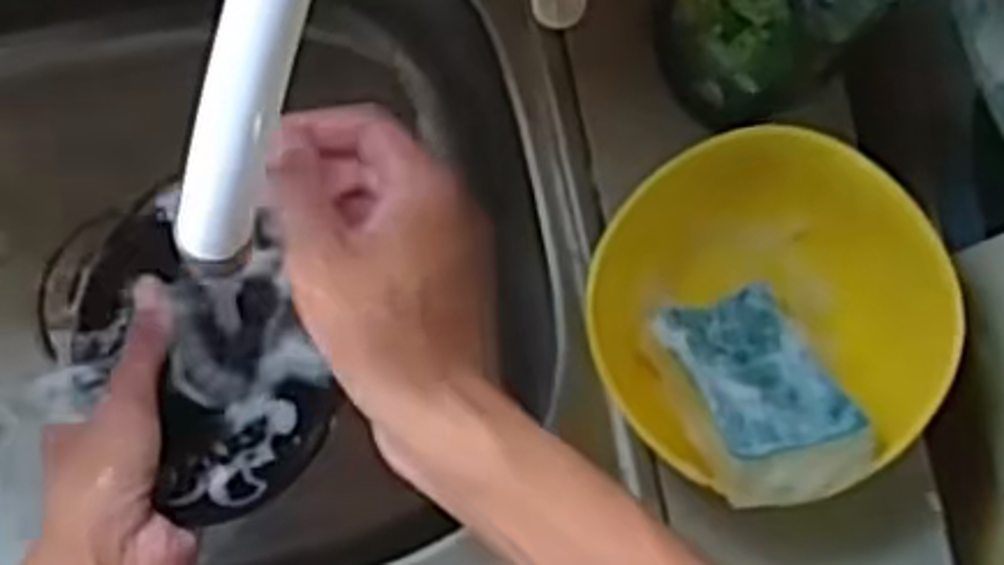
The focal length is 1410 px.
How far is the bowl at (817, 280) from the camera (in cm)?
65.6
